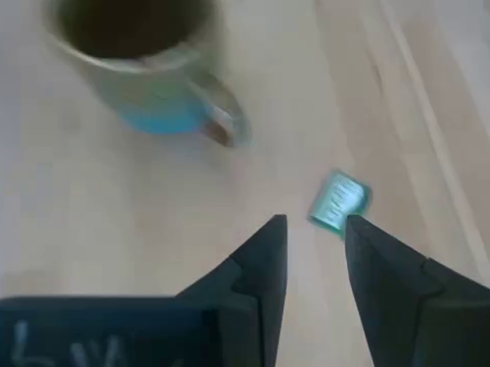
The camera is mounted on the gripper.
[INFO] estimated width of the green packet: 4 centimeters
[INFO] depth to the green packet: 28 centimeters
[INFO] depth of the mug: 20 centimeters
